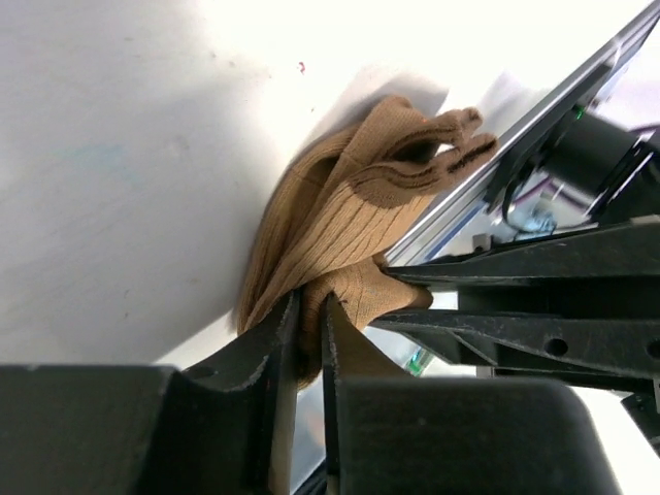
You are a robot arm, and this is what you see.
Ranking the spot at (x=611, y=233) and the spot at (x=248, y=122) by depth, the farther comes out as the spot at (x=611, y=233).
The distance from the camera to the spot at (x=410, y=73) is 140 millimeters.
Looking through the camera, the spot at (x=422, y=151) is about 129 millimeters away.
The front-to-back separation from the spot at (x=609, y=375) back to the spot at (x=566, y=224) is 560 millimeters.
From the spot at (x=422, y=151) to the spot at (x=609, y=375) it is 133 millimeters.
Seen from the camera, the spot at (x=332, y=223) lies at a depth of 124 millimeters.
